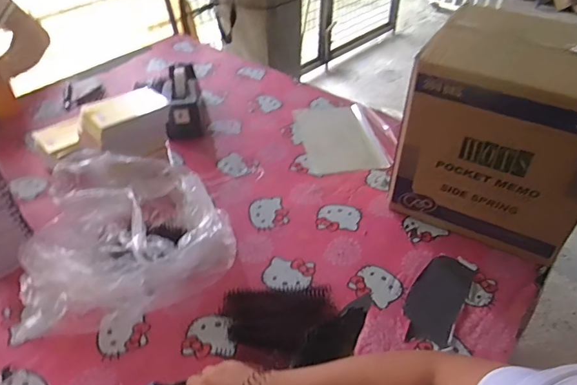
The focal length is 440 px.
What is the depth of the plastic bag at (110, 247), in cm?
71.3
